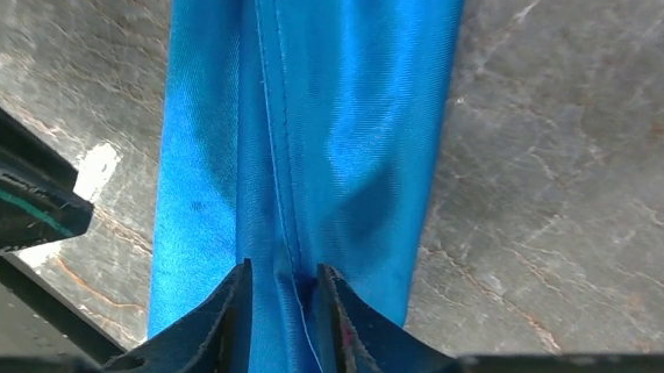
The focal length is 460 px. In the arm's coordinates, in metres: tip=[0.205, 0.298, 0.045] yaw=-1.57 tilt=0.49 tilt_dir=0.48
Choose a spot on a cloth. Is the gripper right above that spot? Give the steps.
Cloth: at (313, 38)
Going straight down, the gripper lands at: (288, 264)
Error right in the image ≈ 0.006 m
Error up in the image ≈ 0.072 m
Image right, in the arm's axes = (cos(yaw), sin(yaw)) = (cos(-1.57), sin(-1.57)) = (0.001, -1.000)
Image up, in the arm's axes = (-sin(yaw), cos(yaw)) = (1.000, 0.001)
Move = error right · image right + error up · image up = 0.006 · (0.001, -1.000) + 0.072 · (1.000, 0.001) = (0.072, -0.006) m
Target = tip + move = (0.205, 0.298) + (0.072, -0.006) = (0.277, 0.292) m
Distance to move = √(0.072² + (-0.006)²) = 0.072 m
Lined up (within 0.02 m)? 0.072 ≥ 0.02, so no
